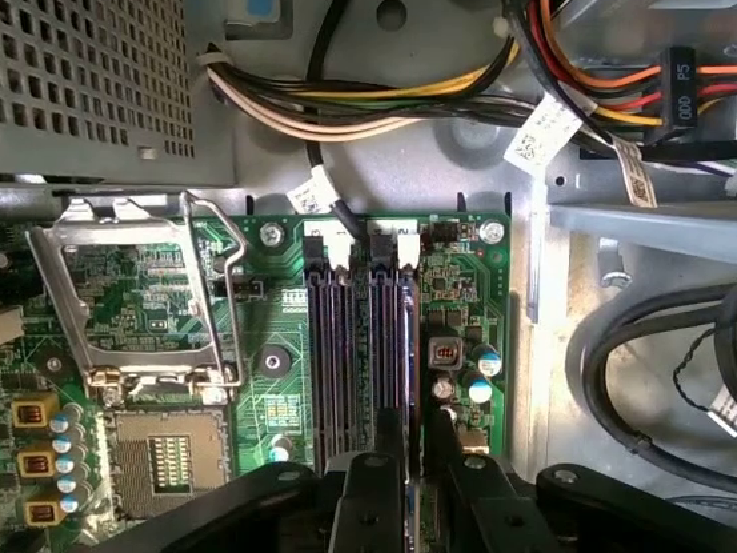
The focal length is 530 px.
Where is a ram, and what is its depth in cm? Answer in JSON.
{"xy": [413, 397], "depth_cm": 16.4}
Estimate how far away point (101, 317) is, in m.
0.176
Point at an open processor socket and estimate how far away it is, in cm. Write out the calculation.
Location: (157, 456)
Opposite edges: (117, 466), (228, 461)
Apparent size = sqrt((228 - 117)^2 + (466 - 461)^2) = 111 px
Physical size: about 3.9 cm
Distance from the camera = focal length * physical size / apparent size = 530 * 3.9 / 111 = 18.6 cm
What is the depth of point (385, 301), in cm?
16.3
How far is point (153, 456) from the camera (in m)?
0.185
